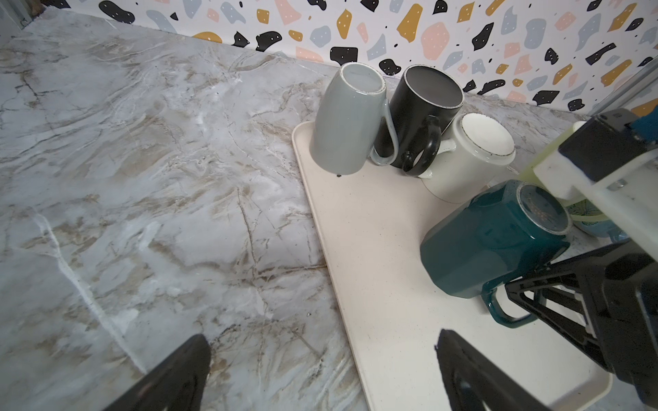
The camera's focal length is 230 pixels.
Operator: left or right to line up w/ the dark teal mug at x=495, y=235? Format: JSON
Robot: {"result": "right"}
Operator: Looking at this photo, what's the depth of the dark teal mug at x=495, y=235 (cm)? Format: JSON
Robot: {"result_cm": 18.3}
